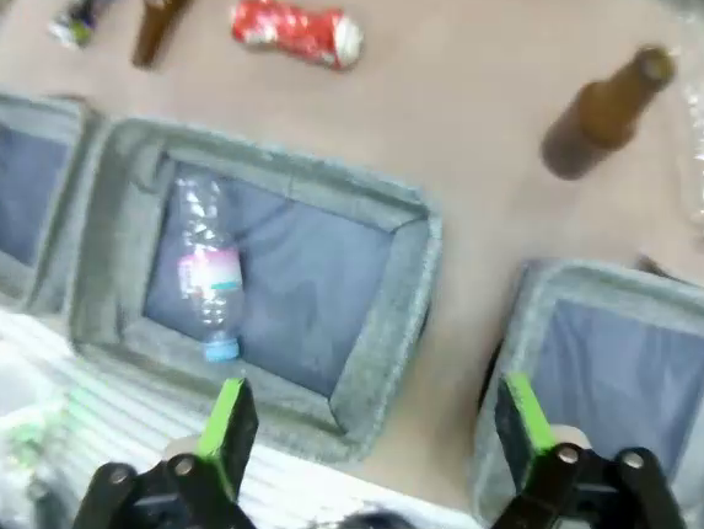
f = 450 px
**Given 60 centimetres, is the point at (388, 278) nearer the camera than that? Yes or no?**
yes

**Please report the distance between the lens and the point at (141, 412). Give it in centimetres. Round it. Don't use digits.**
fifty-eight centimetres

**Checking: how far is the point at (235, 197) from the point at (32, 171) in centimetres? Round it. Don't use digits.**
thirty-one centimetres

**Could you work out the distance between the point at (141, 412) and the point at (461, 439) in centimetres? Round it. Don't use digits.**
forty-six centimetres

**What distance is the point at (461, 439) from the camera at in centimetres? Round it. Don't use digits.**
thirty-eight centimetres

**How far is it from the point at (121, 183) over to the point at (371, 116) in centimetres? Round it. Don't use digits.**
twenty-four centimetres

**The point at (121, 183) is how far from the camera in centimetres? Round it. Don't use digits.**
thirty-seven centimetres

